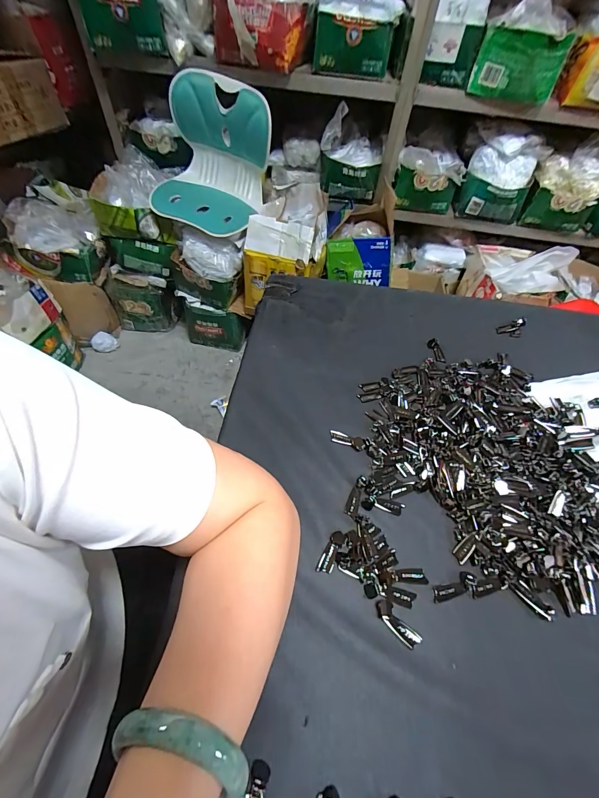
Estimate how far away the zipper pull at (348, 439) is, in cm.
36.2
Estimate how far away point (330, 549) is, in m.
0.293
